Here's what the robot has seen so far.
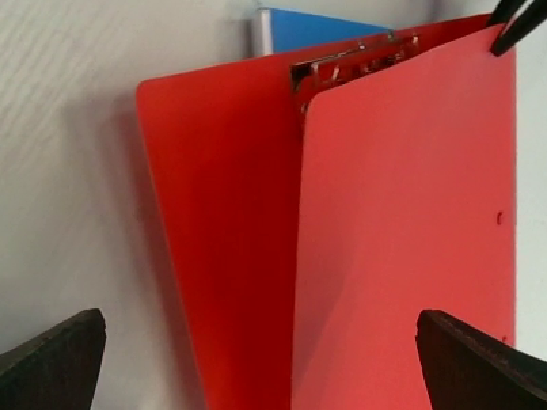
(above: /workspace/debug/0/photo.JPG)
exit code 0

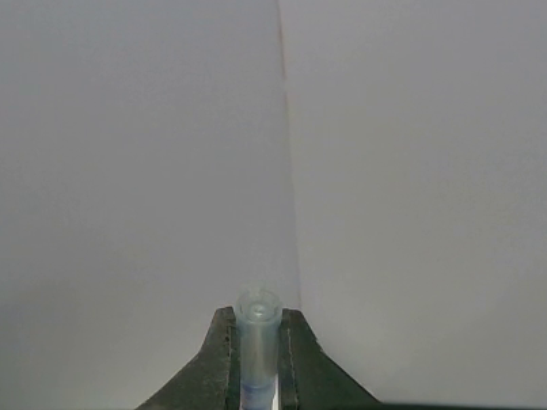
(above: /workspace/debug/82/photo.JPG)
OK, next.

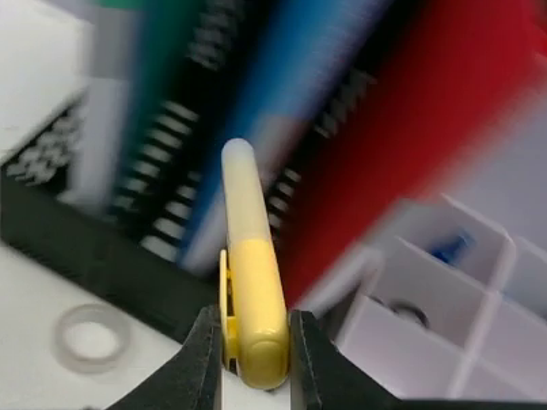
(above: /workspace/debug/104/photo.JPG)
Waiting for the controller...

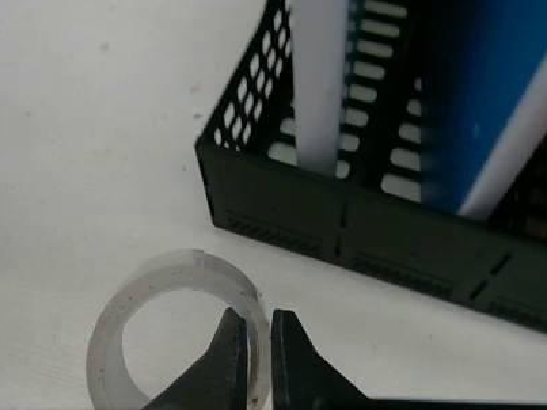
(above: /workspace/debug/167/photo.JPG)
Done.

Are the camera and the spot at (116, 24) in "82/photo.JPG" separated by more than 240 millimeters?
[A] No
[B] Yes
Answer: B
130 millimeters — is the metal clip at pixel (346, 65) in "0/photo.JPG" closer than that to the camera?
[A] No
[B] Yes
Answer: A
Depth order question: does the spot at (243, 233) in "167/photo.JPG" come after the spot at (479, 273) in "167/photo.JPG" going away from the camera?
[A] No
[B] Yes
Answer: B
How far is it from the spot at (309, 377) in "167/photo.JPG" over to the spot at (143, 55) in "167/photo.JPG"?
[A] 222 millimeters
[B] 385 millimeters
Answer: B
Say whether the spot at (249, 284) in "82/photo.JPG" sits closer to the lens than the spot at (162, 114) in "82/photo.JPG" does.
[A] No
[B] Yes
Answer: A
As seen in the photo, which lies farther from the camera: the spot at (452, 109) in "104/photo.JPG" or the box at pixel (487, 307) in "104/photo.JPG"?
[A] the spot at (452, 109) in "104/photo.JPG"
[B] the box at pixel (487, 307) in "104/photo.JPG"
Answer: B
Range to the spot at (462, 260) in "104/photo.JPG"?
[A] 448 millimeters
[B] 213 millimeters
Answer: A
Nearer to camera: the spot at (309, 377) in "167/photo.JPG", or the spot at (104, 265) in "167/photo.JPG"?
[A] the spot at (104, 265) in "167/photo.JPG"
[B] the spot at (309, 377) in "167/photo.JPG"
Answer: B
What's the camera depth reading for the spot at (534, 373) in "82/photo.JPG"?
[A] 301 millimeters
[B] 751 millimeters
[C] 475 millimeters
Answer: A
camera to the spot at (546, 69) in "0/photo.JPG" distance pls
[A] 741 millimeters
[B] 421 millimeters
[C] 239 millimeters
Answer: B
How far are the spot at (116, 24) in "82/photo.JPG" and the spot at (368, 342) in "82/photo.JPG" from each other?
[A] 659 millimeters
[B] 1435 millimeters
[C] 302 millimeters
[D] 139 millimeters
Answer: C
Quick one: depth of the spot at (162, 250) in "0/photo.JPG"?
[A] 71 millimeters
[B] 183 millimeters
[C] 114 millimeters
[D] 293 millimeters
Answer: B
